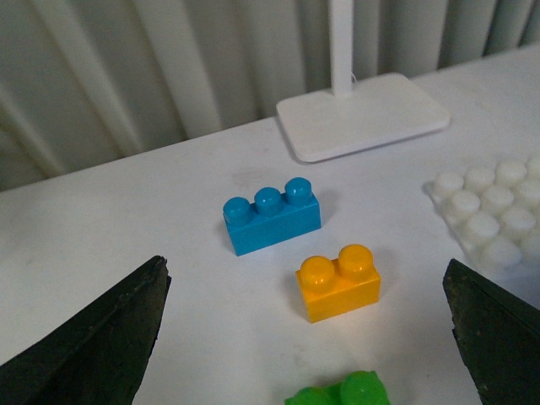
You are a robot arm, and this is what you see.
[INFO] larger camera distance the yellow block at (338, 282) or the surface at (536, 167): surface at (536, 167)
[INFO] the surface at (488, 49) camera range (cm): 60.8
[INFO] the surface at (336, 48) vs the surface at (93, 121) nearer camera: surface at (336, 48)
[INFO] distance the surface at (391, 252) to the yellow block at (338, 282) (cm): 8.8
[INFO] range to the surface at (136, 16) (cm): 48.8
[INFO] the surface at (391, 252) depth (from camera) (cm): 32.6
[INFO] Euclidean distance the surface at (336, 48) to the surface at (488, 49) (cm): 33.8
